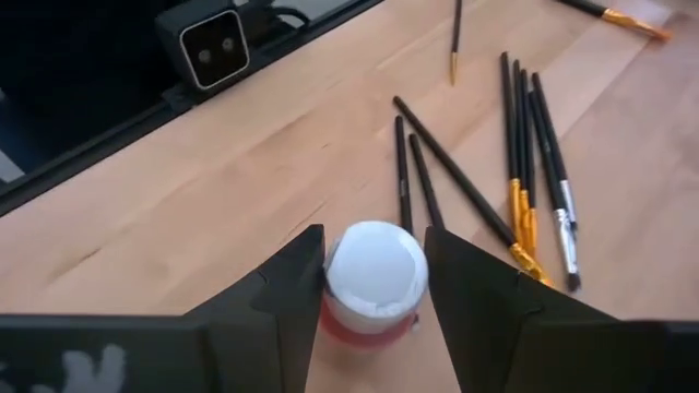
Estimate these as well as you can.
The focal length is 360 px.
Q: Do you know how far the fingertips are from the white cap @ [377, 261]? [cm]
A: 1.7 centimeters
